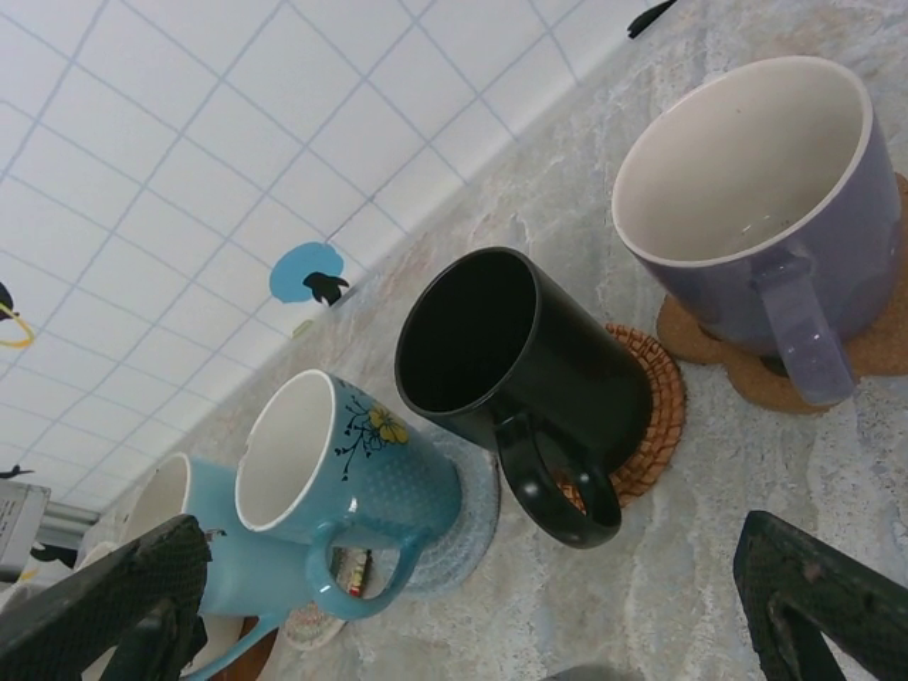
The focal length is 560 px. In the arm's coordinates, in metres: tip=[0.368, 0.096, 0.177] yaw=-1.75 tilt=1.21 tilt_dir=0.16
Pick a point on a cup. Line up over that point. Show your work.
Cup: pixel (335, 471)
Going straight down, the gripper lands at: (782, 647)
Offset right in the image ≈ -0.134 m
Offset up in the image ≈ 0.070 m
Image right, in the arm's axes = (cos(yaw), sin(yaw)) = (cos(-1.75), sin(-1.75)) = (-0.178, -0.984)
Image up, in the arm's axes = (-sin(yaw), cos(yaw)) = (0.984, -0.178)
Move = offset right * image right + offset up * image up = -0.134 * (-0.178, -0.984) + 0.070 * (0.984, -0.178) = (0.093, 0.119) m
Goal = tip + move = (0.368, 0.096) + (0.093, 0.119) = (0.461, 0.215) m
Distance to move = sqrt(0.093^2 + 0.119^2) = 0.151 m
Lined up already (within 0.02 m)? 0.151 >= 0.02, so no
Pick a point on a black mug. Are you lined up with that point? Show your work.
Black mug: pixel (572, 393)
Going straight down, the gripper lands at: (782, 647)
Offset right in the image ≈ -0.032 m
Offset up in the image ≈ 0.087 m
Image right, in the arm's axes = (cos(yaw), sin(yaw)) = (cos(-1.75), sin(-1.75)) = (-0.178, -0.984)
Image up, in the arm's axes = (-sin(yaw), cos(yaw)) = (0.984, -0.178)
Move = offset right * image right + offset up * image up = -0.032 * (-0.178, -0.984) + 0.087 * (0.984, -0.178) = (0.091, 0.016) m
Goal = tip + move = (0.368, 0.096) + (0.091, 0.016) = (0.459, 0.112) m
Distance to move = sqrt(0.091^2 + 0.016^2) = 0.092 m
Lined up (within 0.02 m)? 0.092 >= 0.02, so no
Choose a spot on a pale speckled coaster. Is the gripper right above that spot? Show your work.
Pale speckled coaster: pixel (449, 561)
Going straight down, the gripper lands at: (782, 647)
Offset right in the image ≈ -0.155 m
Offset up in the image ≈ 0.054 m
Image right, in the arm's axes = (cos(yaw), sin(yaw)) = (cos(-1.75), sin(-1.75)) = (-0.178, -0.984)
Image up, in the arm's axes = (-sin(yaw), cos(yaw)) = (0.984, -0.178)
Move = offset right * image right + offset up * image up = -0.155 * (-0.178, -0.984) + 0.054 * (0.984, -0.178) = (0.081, 0.143) m
Goal = tip + move = (0.368, 0.096) + (0.081, 0.143) = (0.449, 0.239) m
Distance to move = sqrt(0.081^2 + 0.143^2) = 0.164 m
Lined up (within 0.02 m)? 0.164 >= 0.02, so no
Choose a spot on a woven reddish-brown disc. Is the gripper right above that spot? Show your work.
Woven reddish-brown disc: pixel (647, 461)
Going straight down, the gripper lands at: (782, 647)
Offset right in the image ≈ -0.033 m
Offset up in the image ≈ 0.078 m
Image right, in the arm's axes = (cos(yaw), sin(yaw)) = (cos(-1.75), sin(-1.75)) = (-0.178, -0.984)
Image up, in the arm's axes = (-sin(yaw), cos(yaw)) = (0.984, -0.178)
Move = offset right * image right + offset up * image up = -0.033 * (-0.178, -0.984) + 0.078 * (0.984, -0.178) = (0.083, 0.019) m
Goal = tip + move = (0.368, 0.096) + (0.083, 0.019) = (0.451, 0.115) m
Distance to move = sqrt(0.083^2 + 0.019^2) = 0.085 m
Lined up (within 0.02 m)? 0.085 >= 0.02, so no
